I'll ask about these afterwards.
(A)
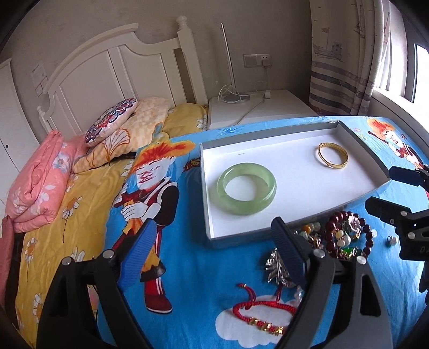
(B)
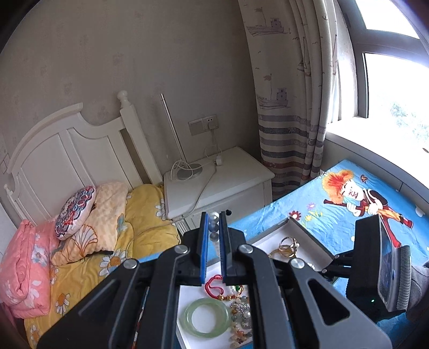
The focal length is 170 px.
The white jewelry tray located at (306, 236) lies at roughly 27.3 centimetres from the camera.
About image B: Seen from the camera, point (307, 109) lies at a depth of 57.7 centimetres.
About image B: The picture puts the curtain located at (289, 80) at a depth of 59.8 centimetres.
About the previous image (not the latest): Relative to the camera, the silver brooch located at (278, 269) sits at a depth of 13.5 centimetres.
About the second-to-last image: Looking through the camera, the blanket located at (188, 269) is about 16.3 centimetres away.
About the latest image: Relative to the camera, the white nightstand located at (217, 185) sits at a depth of 75.9 centimetres.
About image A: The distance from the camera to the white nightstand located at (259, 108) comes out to 71.5 centimetres.
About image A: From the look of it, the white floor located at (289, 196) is 20.0 centimetres from the camera.
